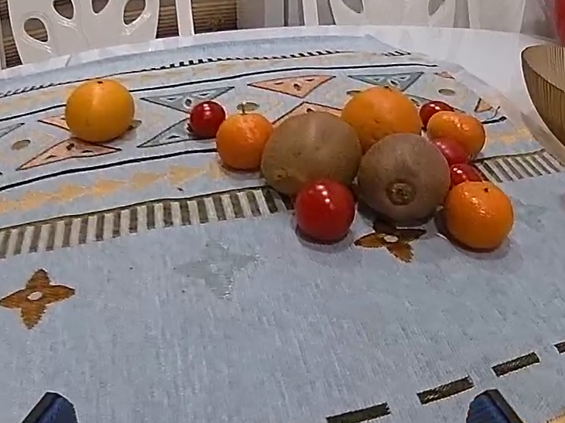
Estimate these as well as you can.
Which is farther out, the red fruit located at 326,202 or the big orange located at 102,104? big orange
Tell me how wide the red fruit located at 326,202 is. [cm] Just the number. 3.2
